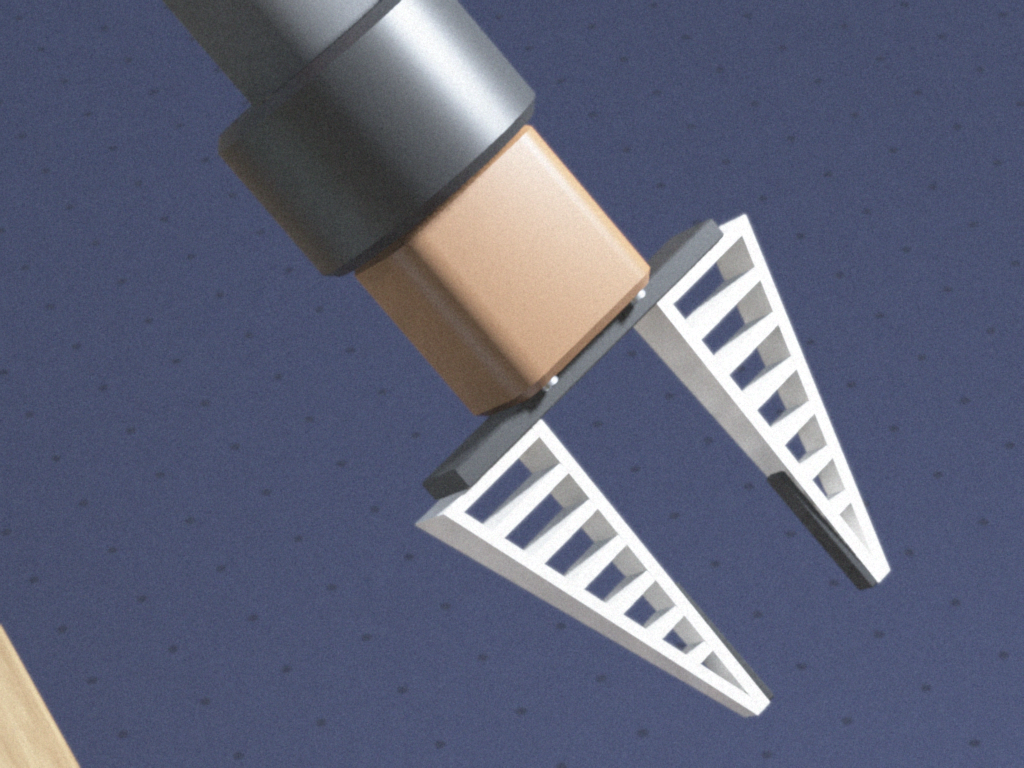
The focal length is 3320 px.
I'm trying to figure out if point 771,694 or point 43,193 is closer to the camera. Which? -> Point 771,694
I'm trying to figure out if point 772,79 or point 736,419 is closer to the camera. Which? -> Point 736,419
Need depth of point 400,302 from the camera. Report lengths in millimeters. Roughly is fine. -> 817 mm
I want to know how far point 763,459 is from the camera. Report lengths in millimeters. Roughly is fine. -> 852 mm
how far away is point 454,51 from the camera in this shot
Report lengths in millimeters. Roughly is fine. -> 798 mm
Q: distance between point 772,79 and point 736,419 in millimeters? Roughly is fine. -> 1561 mm
